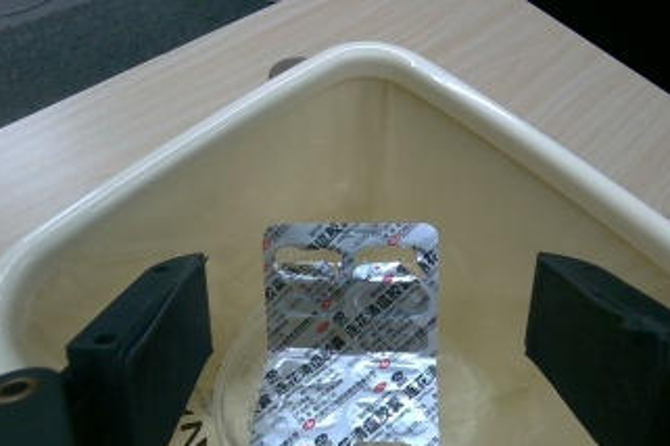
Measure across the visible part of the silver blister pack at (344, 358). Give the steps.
Actual size ~ 5.6 cm
Opposite edges: (268, 358), (435, 358)
Apparent size = 435 - 268 = 167 px
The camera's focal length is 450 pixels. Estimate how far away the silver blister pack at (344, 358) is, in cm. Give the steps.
Distance from the camera = focal length * actual size / apparent size = 450 * 5.6 / 167 = 15.1 cm
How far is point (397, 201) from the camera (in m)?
0.212
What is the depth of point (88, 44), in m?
1.234
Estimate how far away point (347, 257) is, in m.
0.148
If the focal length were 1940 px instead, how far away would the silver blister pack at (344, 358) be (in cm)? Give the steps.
Distance from the camera = focal length * actual size / apparent size = 1940 * 5.6 / 167 = 65.1 cm
